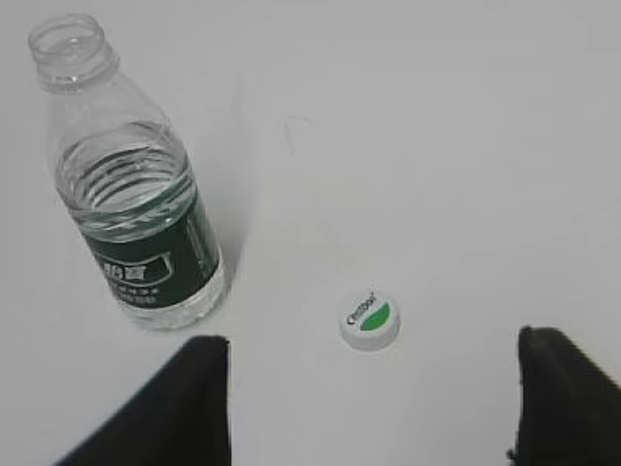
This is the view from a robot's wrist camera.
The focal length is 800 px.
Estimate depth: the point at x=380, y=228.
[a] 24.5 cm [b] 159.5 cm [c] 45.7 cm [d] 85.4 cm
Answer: c
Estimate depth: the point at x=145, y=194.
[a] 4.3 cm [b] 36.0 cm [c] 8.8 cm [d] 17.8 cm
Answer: b
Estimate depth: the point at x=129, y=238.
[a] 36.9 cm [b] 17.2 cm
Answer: a
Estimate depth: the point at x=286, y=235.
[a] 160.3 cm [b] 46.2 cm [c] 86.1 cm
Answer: b
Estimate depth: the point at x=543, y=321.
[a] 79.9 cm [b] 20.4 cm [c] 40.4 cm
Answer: c
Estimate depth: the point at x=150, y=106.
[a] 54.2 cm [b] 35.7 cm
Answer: b
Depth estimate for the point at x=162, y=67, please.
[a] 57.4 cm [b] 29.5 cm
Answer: a
